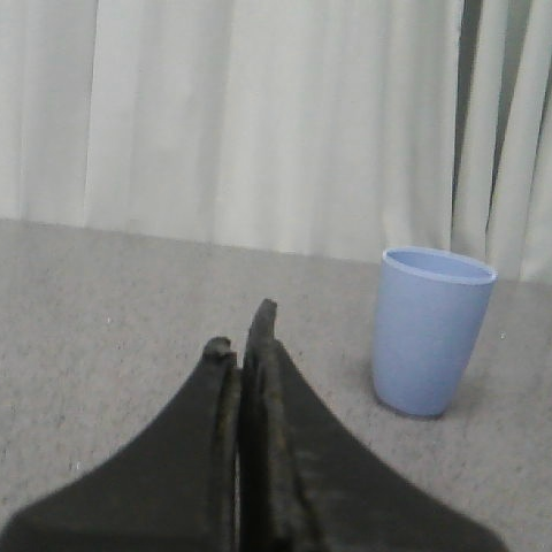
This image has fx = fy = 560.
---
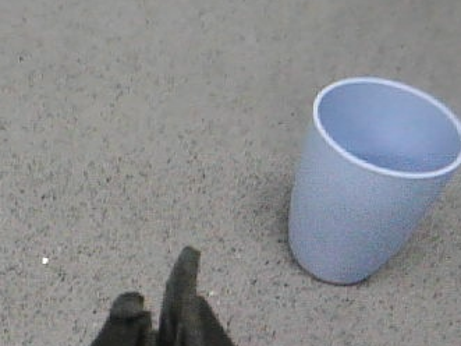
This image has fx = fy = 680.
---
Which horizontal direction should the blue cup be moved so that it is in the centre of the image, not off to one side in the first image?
Left
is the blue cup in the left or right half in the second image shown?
Right
